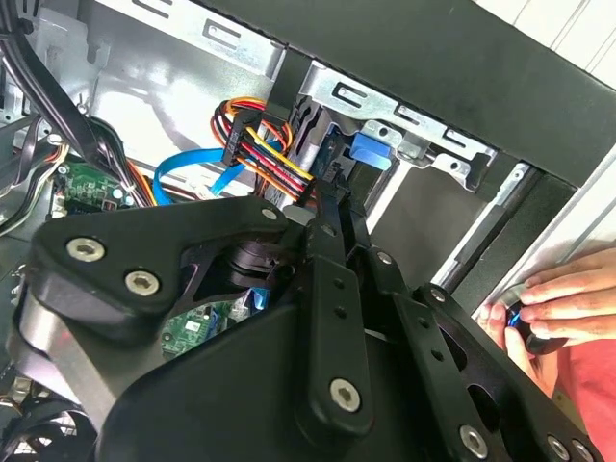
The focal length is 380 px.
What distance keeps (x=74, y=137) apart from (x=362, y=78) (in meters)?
0.142

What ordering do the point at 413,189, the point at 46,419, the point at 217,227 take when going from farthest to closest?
the point at 46,419, the point at 413,189, the point at 217,227

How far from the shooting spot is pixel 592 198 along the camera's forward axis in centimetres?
37.0

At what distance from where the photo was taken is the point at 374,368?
82mm

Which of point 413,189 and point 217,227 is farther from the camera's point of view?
point 413,189

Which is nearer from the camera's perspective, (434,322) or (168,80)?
(434,322)

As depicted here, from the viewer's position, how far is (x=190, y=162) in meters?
0.189

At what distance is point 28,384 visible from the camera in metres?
0.371

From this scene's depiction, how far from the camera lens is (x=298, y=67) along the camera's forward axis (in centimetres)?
13.0

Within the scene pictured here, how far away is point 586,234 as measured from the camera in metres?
0.392

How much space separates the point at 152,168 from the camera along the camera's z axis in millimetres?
319

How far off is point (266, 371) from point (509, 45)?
0.427 ft

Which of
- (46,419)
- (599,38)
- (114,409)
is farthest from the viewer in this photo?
(46,419)

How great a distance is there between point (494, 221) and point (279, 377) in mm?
136

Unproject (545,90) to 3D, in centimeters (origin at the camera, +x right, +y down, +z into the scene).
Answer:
(8.6, -5.0, 13.6)

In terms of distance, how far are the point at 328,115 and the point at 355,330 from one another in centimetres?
11.9

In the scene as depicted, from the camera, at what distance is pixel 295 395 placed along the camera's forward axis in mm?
66

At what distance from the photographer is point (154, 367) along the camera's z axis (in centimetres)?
6.8

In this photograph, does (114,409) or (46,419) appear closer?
(114,409)

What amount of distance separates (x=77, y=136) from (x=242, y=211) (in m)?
0.130

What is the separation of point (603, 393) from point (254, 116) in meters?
0.533

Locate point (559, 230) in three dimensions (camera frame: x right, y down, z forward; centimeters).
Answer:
(26.0, 0.1, 38.7)

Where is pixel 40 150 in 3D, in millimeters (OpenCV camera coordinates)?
(-180, -53, 256)
